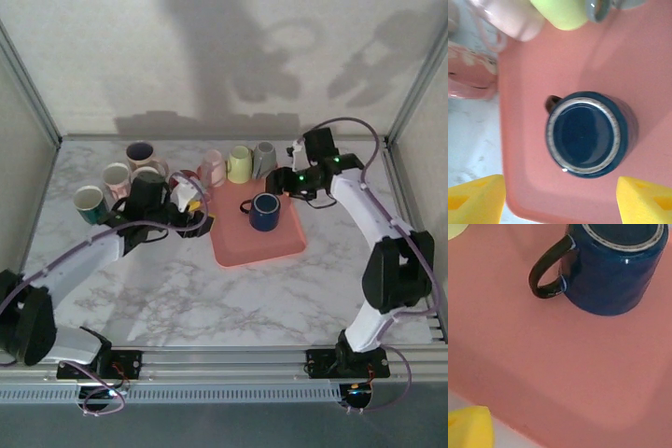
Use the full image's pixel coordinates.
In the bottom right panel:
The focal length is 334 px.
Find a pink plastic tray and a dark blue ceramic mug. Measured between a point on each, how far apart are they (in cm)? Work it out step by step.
Pink plastic tray: pixel (583, 400), depth ~ 27.7 cm
Dark blue ceramic mug: pixel (612, 256), depth ~ 25.2 cm
Difference across the image ~ 11.7 cm
Depth difference = 27.7 - 25.2 = 2.5 cm
Distance = sqrt(difference across the image**2 + depth difference**2) = sqrt(11.7**2 + 2.5**2) = 12.0 cm
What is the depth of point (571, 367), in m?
0.29
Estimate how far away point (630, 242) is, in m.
0.26
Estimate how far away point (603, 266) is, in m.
0.26
